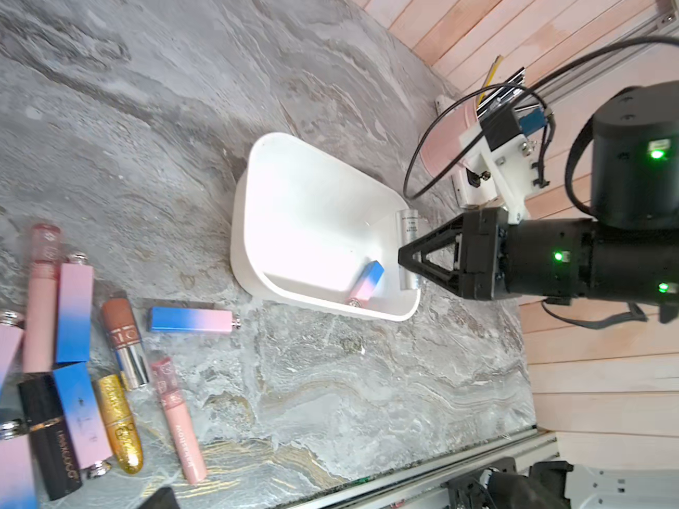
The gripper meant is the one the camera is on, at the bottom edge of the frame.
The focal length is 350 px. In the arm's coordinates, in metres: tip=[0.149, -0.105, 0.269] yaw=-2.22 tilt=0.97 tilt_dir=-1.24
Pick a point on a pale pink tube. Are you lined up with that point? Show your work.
Pale pink tube: pixel (166, 377)
Where the gripper would land, going straight down: (146, 440)
Error right in the image ≈ 0.005 m
Error up in the image ≈ 0.048 m
Image right, in the arm's axes = (cos(yaw), sin(yaw)) = (cos(-2.22), sin(-2.22)) = (-0.605, -0.797)
Image up, in the arm's axes = (-sin(yaw), cos(yaw)) = (0.797, -0.605)
Move = error right × image right + error up × image up = 0.005 × (-0.605, -0.797) + 0.048 × (0.797, -0.605) = (0.035, -0.033) m
Goal = tip + move = (0.149, -0.105) + (0.035, -0.033) = (0.184, -0.138) m
Distance to move = √(0.035² + (-0.033)²) = 0.048 m
Lined up (within 0.02 m)? 0.048 ≥ 0.02, so no
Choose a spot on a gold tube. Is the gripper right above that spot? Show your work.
Gold tube: pixel (117, 416)
Where the gripper would land, going straight down: (146, 440)
Error right in the image ≈ -0.025 m
Error up in the image ≈ 0.018 m
Image right, in the arm's axes = (cos(yaw), sin(yaw)) = (cos(-2.22), sin(-2.22)) = (-0.605, -0.797)
Image up, in the arm's axes = (-sin(yaw), cos(yaw)) = (0.797, -0.605)
Move = error right × image right + error up × image up = -0.025 × (-0.605, -0.797) + 0.018 × (0.797, -0.605) = (0.029, 0.009) m
Goal = tip + move = (0.149, -0.105) + (0.029, 0.009) = (0.178, -0.096) m
Distance to move = √(0.029² + 0.009²) = 0.030 m
Lined up (within 0.02 m)? 0.030 ≥ 0.02, so no
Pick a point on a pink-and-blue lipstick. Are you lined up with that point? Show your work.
Pink-and-blue lipstick: pixel (363, 288)
Where the gripper would land, going straight down: (146, 440)
Error right in the image ≈ 0.215 m
Error up in the image ≈ 0.158 m
Image right, in the arm's axes = (cos(yaw), sin(yaw)) = (cos(-2.22), sin(-2.22)) = (-0.605, -0.797)
Image up, in the arm's axes = (-sin(yaw), cos(yaw)) = (0.797, -0.605)
Move = error right × image right + error up × image up = 0.215 × (-0.605, -0.797) + 0.158 × (0.797, -0.605) = (-0.004, -0.267) m
Goal = tip + move = (0.149, -0.105) + (-0.004, -0.267) = (0.145, -0.372) m
Distance to move = √((-0.004)² + (-0.267)²) = 0.267 m
Lined up (within 0.02 m)? 0.267 ≥ 0.02, so no
